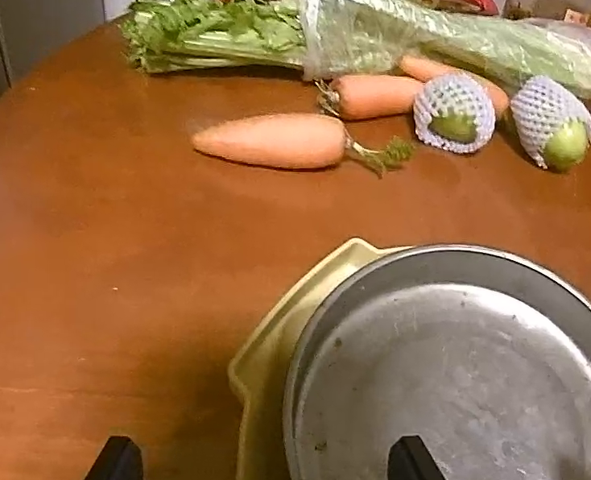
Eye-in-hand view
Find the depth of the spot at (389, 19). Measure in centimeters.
~33.3 cm
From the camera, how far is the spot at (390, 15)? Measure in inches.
~13.1 in
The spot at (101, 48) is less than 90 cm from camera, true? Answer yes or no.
yes
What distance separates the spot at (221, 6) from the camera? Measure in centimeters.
~34.1 cm
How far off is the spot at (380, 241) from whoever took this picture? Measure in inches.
~10.3 in
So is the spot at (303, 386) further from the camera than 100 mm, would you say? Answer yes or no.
yes
